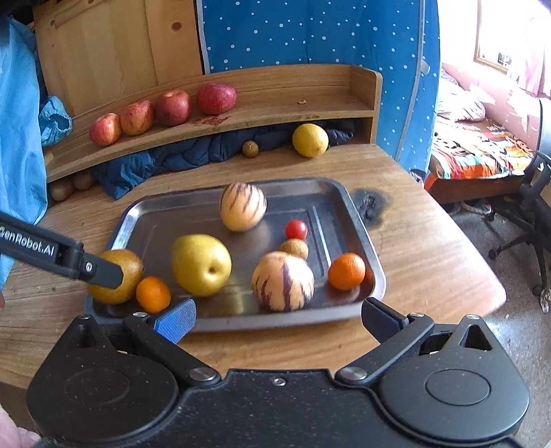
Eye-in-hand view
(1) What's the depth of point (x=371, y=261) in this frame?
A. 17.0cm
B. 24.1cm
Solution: B.
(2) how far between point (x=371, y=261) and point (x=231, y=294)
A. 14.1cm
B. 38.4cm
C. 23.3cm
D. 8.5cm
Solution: A.
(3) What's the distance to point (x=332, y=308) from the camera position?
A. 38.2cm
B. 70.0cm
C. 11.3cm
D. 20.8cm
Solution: D.
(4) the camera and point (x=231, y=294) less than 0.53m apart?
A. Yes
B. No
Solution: A.
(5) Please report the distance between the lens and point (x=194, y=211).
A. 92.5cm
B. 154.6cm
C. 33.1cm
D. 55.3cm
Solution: C.
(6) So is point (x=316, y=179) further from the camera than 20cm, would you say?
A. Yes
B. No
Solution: A.
